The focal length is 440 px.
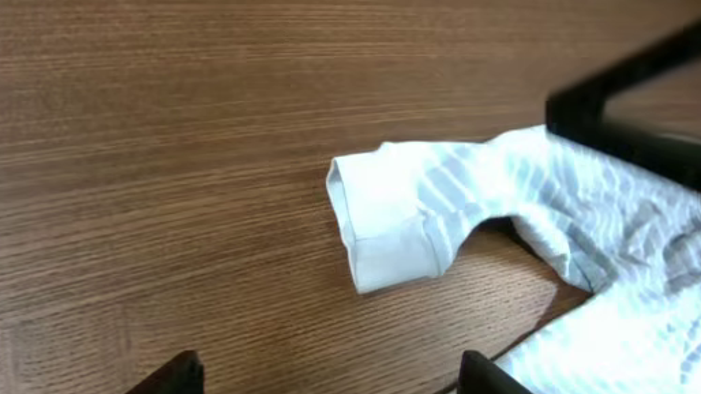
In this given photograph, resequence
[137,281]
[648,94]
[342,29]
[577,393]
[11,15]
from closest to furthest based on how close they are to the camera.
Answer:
1. [137,281]
2. [11,15]
3. [577,393]
4. [342,29]
5. [648,94]

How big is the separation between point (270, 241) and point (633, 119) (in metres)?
0.277

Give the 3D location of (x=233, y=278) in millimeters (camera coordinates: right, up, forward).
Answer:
(-49, -34, 183)

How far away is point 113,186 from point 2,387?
8.2 centimetres

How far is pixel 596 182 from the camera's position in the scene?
0.275 meters

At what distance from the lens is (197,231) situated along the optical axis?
0.608ft

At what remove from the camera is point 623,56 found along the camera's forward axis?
0.343 metres

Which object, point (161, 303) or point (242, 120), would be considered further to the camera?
point (242, 120)

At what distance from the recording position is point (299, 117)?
0.733 ft

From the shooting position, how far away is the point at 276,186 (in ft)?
0.674

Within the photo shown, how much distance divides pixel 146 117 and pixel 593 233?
24.3 centimetres

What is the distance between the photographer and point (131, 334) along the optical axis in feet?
0.533

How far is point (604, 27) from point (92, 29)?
0.349 meters

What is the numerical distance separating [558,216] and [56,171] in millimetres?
249

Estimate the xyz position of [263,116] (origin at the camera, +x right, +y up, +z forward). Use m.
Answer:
(-0.043, 0.039, 0.217)

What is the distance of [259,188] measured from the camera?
202mm

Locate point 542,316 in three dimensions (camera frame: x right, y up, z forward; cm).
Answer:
(10.0, -6.3, 23.1)

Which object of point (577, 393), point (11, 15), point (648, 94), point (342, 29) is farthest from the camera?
point (648, 94)

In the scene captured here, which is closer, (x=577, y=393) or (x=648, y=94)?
(x=577, y=393)

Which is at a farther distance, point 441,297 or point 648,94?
point 648,94

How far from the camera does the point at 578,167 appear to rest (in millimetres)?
272

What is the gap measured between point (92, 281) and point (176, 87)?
0.095m

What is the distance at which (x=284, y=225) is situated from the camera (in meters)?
0.200
